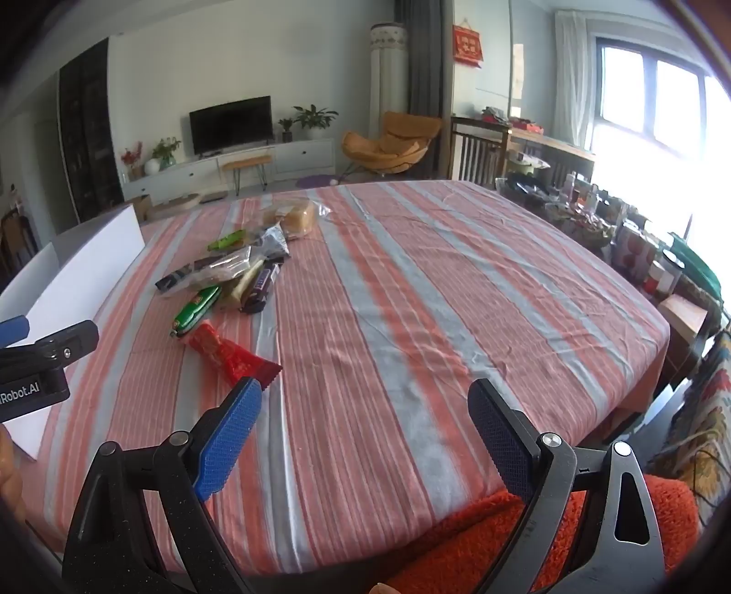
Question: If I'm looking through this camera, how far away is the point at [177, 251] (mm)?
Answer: 433 millimeters

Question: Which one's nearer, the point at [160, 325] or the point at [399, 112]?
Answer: the point at [160, 325]

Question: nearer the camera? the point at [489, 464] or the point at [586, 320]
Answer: the point at [489, 464]

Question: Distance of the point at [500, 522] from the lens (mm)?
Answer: 119 millimeters

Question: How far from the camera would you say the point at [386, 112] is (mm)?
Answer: 2273 millimeters

